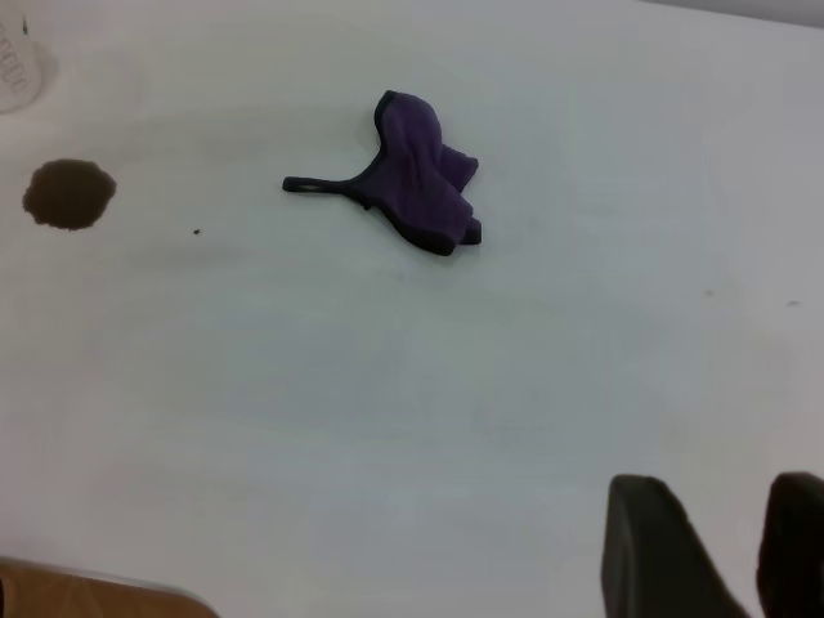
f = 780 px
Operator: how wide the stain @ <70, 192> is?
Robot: ~6.1 centimeters.
